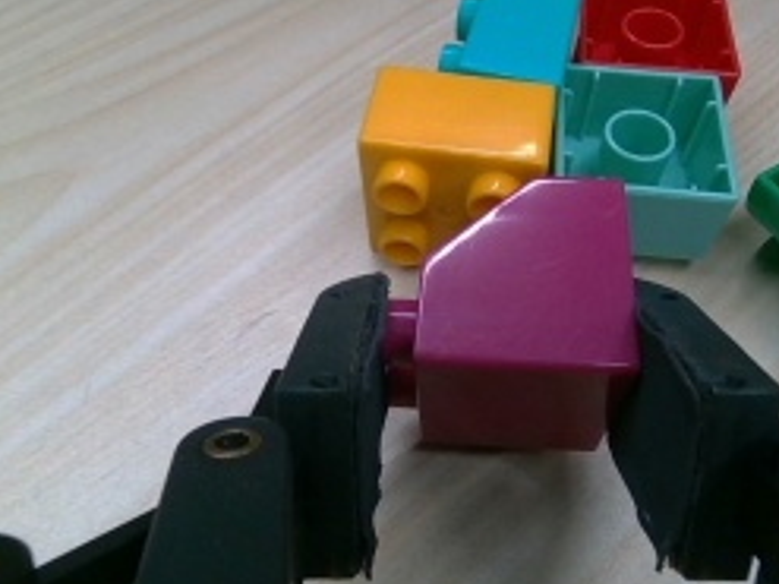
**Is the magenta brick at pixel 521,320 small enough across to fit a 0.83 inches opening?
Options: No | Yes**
No

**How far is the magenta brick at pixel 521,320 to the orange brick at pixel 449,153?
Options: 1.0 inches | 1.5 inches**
1.5 inches

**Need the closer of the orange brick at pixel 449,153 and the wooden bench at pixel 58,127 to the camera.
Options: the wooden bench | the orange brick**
the orange brick

